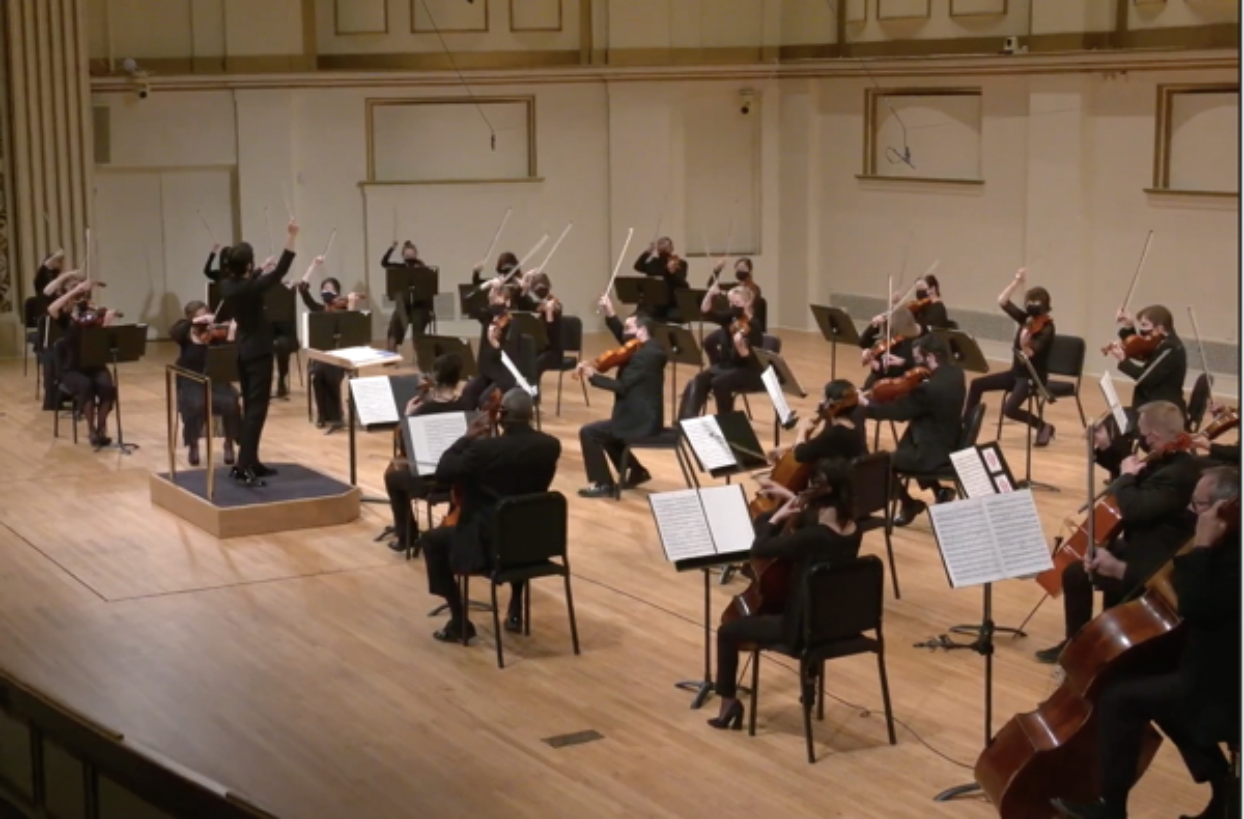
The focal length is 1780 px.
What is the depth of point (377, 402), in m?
10.26
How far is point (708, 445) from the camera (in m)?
8.90
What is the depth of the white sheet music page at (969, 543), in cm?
655.9
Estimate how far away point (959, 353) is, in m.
11.83
